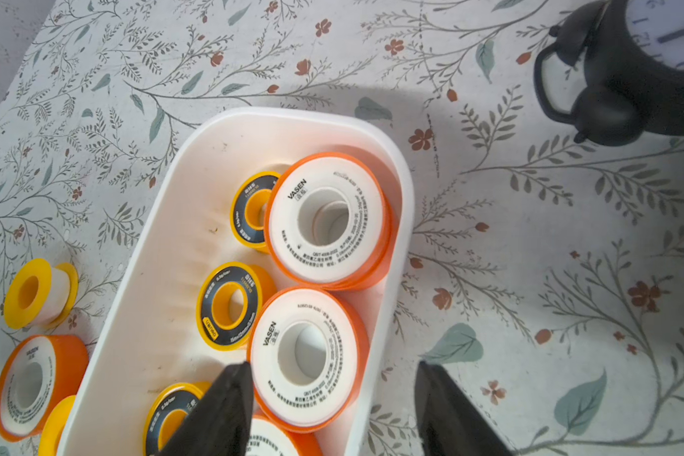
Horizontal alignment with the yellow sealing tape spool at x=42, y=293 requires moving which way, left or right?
Left
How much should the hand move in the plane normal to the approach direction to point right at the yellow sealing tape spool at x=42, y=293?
25.9cm to the left, 11.8cm down
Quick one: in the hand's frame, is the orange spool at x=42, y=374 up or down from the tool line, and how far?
15.8cm down
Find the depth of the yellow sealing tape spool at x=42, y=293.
29.7cm
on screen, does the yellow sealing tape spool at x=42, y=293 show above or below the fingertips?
Above
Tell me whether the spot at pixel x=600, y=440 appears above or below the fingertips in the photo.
Below
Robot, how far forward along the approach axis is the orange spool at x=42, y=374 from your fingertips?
11.9cm
